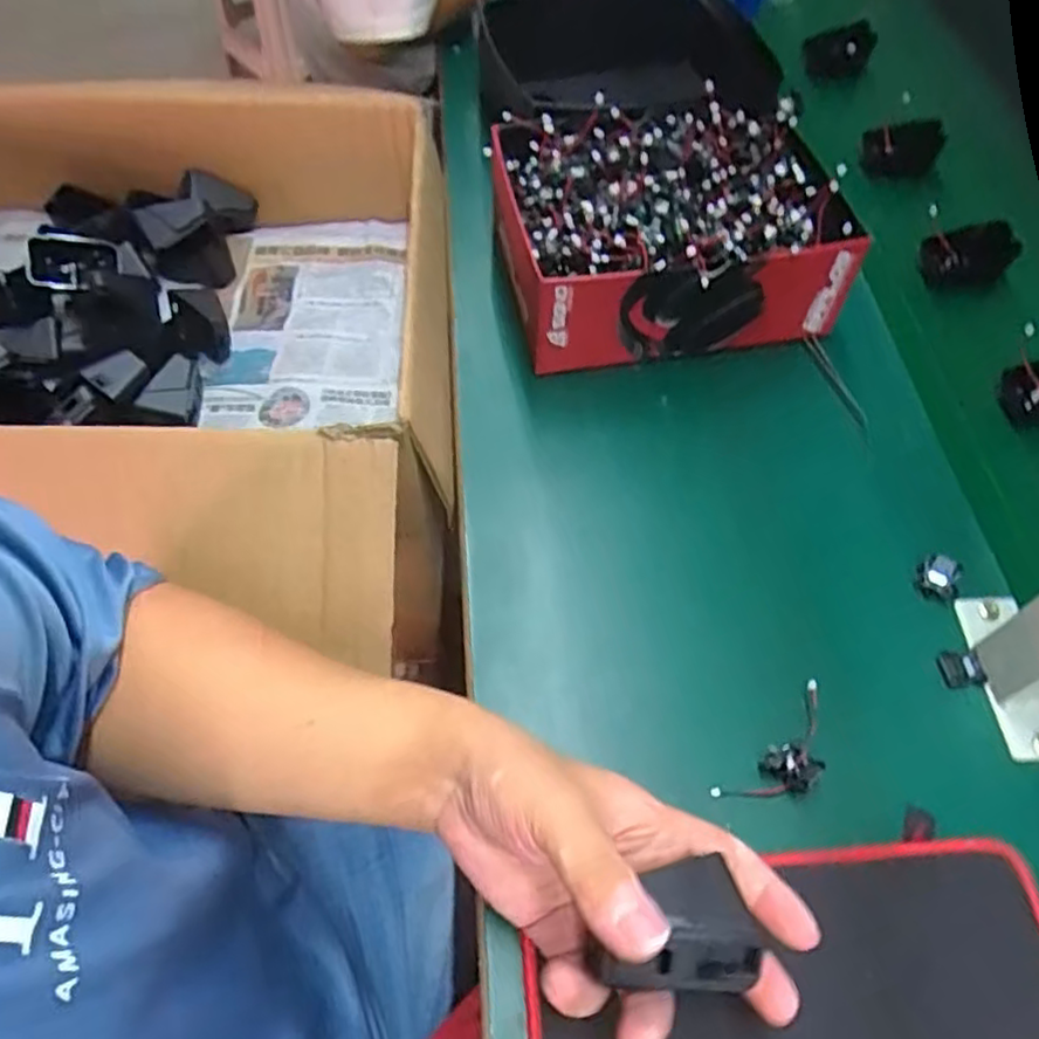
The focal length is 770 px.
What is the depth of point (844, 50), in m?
0.764
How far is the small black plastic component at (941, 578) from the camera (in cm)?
48.6
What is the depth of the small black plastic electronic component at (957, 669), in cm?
46.1
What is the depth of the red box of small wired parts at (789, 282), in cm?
59.8
